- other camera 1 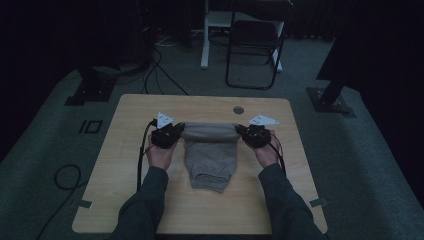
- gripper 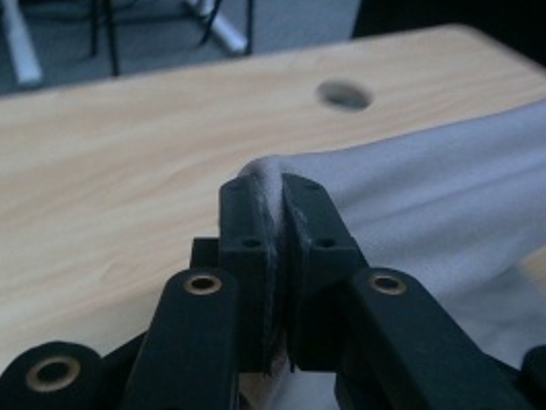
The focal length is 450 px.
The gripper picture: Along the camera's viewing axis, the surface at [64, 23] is 1682 mm out.
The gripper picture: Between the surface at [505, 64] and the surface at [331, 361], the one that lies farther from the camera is the surface at [505, 64].
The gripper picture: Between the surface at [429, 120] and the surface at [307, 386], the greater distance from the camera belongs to the surface at [429, 120].
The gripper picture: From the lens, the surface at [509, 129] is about 172 mm away.
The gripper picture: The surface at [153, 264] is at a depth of 252 mm.
